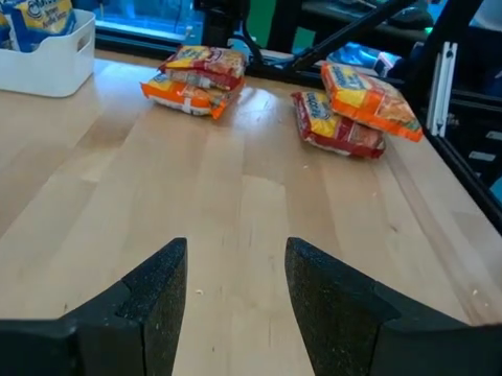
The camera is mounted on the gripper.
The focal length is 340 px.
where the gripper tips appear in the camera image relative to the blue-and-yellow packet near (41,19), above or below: below
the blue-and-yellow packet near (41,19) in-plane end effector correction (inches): left 8.3 / up 4.5
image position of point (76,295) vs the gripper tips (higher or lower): lower
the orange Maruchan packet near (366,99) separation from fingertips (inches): 14.3
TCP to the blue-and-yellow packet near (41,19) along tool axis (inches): 14.3
